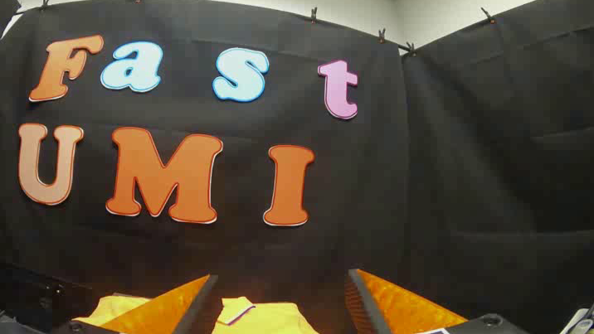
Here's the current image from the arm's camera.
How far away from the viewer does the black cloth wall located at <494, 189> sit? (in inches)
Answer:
Roughly 29.9 in from the viewpoint.
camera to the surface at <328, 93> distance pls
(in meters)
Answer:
I'd estimate 1.068 m.
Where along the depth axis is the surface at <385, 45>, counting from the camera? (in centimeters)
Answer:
Close to 122.2 cm.
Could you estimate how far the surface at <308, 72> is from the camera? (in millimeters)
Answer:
1058 mm.
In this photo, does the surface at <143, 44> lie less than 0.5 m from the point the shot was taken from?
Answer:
No
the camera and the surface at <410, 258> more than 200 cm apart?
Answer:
No
